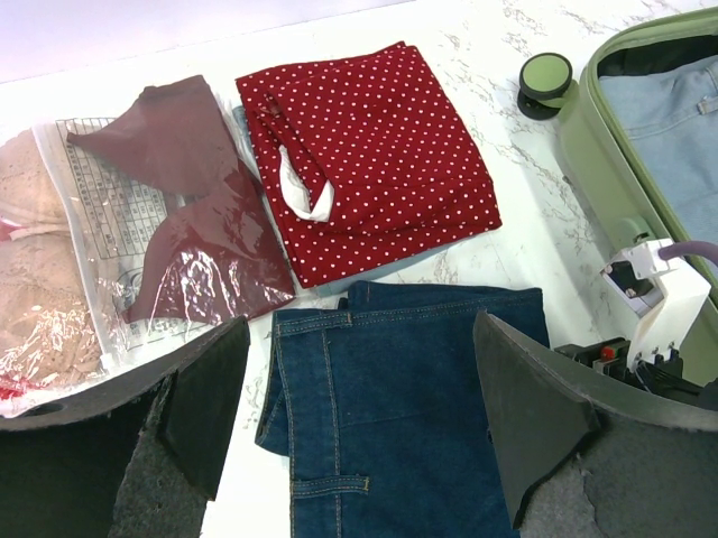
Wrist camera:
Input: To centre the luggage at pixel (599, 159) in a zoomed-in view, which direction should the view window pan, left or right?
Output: right
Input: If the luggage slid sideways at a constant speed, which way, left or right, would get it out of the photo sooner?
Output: right
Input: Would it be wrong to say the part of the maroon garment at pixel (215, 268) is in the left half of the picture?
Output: no
